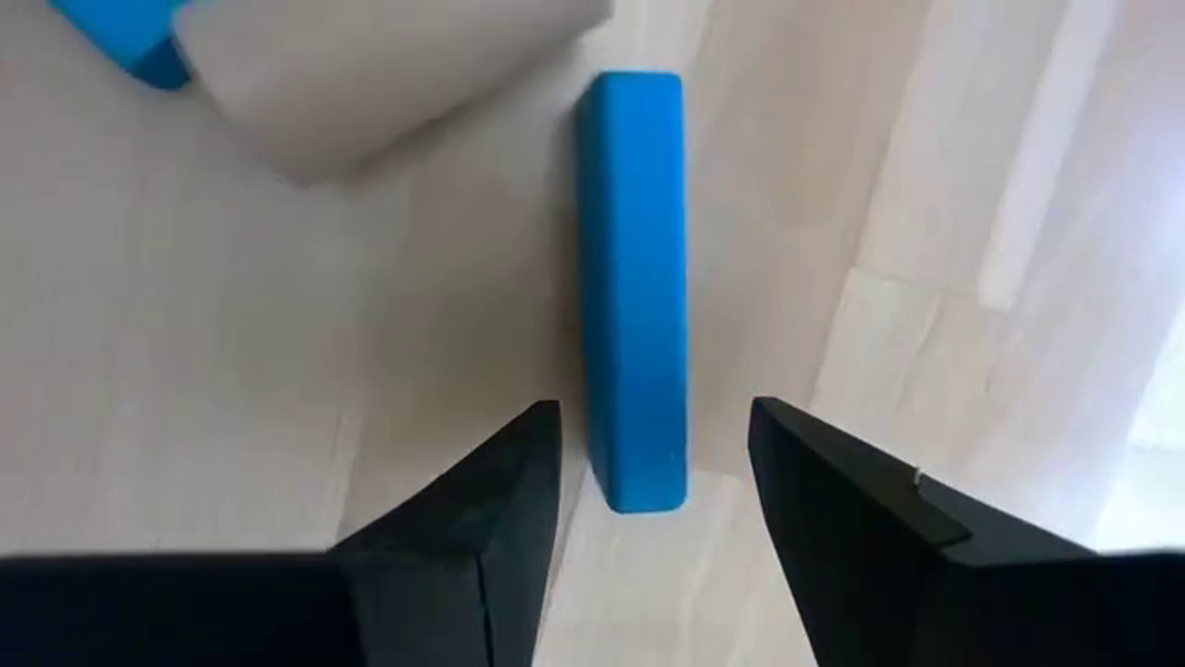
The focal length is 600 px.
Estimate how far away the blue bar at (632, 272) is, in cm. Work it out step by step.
Real size ≈ 7.6 cm
Edge pixels: (628, 70), (638, 511)
Size in the image = sqrt((638 - 628)^2 + (511 - 70)^2) = 441 px
Distance = focal length * real size / size in the image = 600 * 7.6 / 441 = 10.3 cm
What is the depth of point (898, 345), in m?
0.140
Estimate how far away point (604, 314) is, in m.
0.105
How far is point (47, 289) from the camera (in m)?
0.107
